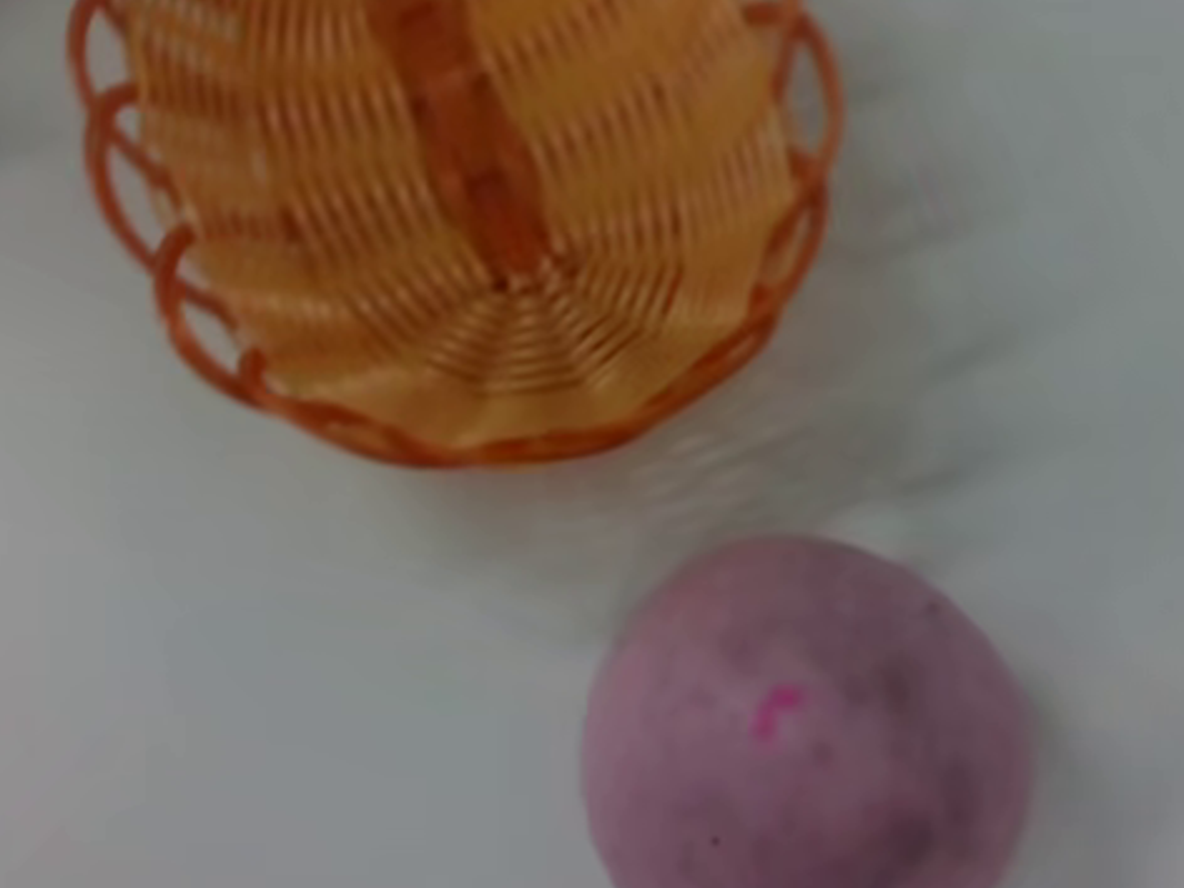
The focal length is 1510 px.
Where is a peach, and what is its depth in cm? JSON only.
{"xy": [808, 751], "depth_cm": 20.1}
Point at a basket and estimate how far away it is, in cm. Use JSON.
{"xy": [455, 109], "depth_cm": 29.6}
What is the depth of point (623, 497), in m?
0.268
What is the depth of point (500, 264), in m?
0.282
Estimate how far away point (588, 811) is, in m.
0.228
